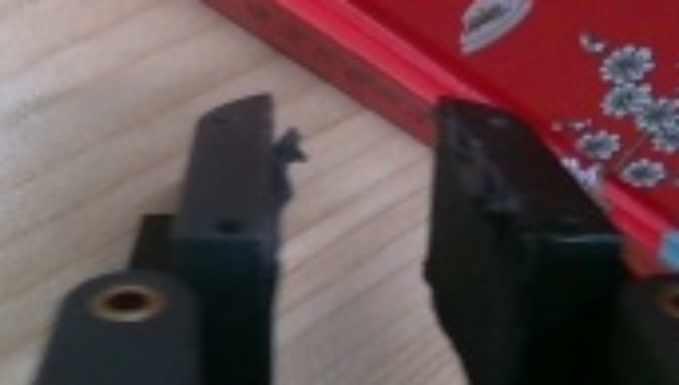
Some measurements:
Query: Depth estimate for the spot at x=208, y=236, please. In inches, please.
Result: I'd say 2.9 inches.
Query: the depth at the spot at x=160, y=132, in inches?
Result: 4.5 inches, roughly.
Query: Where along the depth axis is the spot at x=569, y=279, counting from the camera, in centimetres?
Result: Looks like 7.1 centimetres.
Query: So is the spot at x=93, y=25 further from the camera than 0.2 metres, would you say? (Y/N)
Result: N
